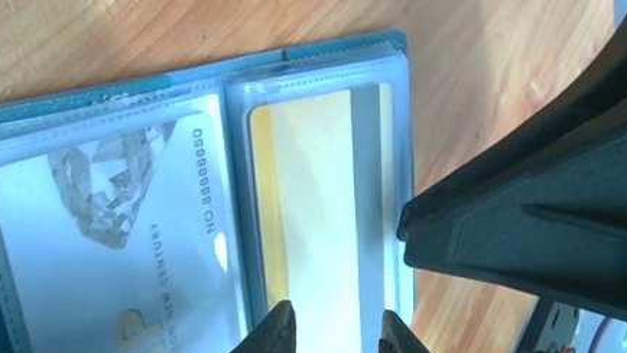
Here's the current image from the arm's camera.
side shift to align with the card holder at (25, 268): Left by 0.06 m
